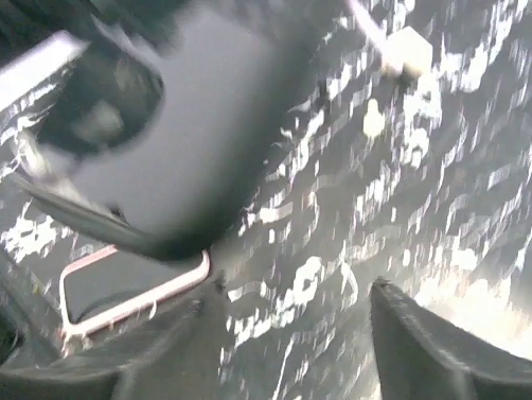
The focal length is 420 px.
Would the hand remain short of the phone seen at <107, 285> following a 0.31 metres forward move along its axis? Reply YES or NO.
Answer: NO
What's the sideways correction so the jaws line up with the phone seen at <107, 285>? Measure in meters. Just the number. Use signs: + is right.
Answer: -0.201
